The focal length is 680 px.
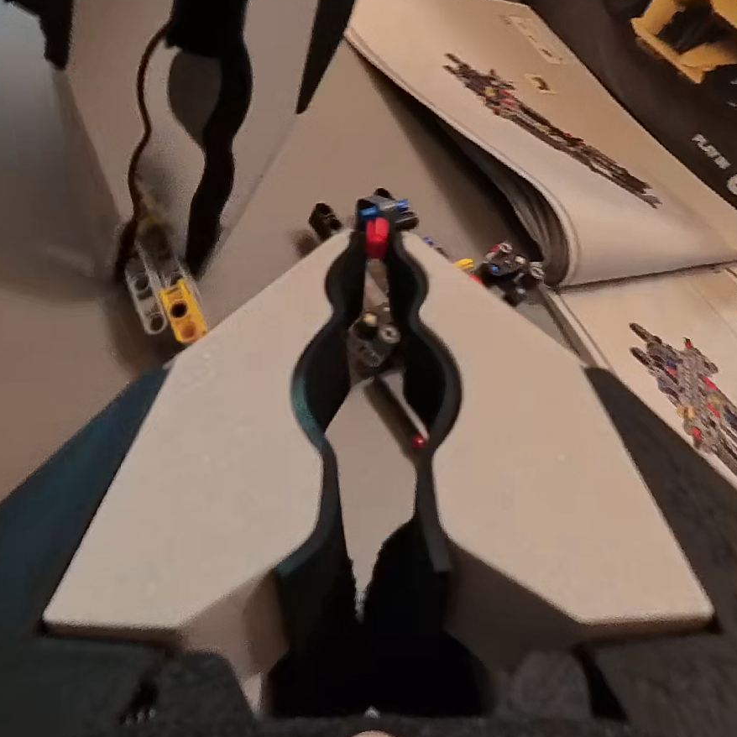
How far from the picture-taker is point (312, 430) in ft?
0.288

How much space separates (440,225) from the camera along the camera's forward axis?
31.0 cm

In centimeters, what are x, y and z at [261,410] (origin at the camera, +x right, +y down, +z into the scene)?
(-1.4, 0.5, 9.0)

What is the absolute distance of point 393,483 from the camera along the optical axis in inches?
8.80

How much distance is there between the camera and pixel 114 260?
212mm

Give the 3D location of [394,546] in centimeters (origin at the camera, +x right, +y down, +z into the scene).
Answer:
(0.8, 5.3, 21.0)

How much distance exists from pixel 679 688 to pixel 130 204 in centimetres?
18.5

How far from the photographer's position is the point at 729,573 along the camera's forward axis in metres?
0.069

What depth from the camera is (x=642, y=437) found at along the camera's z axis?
0.084m

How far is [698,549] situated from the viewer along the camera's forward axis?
0.072 metres

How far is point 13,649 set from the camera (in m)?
0.065

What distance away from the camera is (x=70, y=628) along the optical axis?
0.067 metres

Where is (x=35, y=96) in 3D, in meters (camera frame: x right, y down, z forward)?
(-0.126, -0.104, 0.251)
